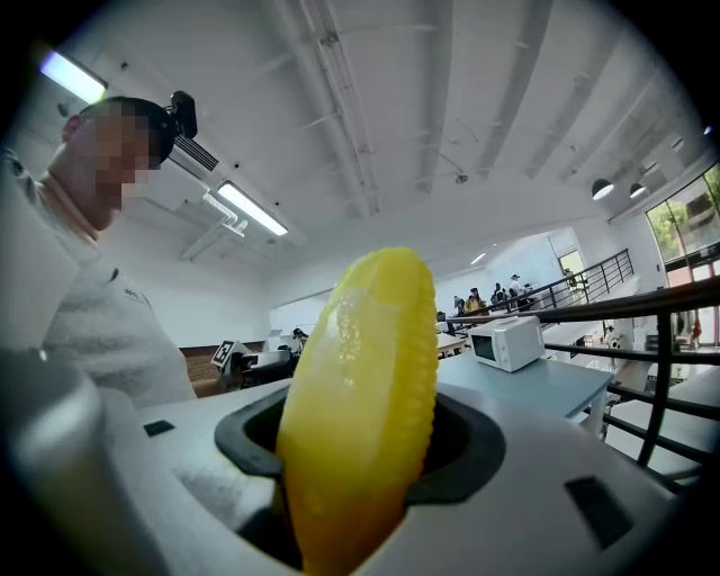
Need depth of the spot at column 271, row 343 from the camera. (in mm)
3347 millimeters

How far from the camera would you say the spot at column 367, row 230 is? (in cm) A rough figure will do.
328 centimeters

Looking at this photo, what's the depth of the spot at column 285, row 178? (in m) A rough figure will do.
2.01 meters

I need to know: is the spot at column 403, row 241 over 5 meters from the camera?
no

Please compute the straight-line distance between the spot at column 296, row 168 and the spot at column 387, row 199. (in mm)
1920 millimeters

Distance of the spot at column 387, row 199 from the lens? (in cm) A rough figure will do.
320 centimeters

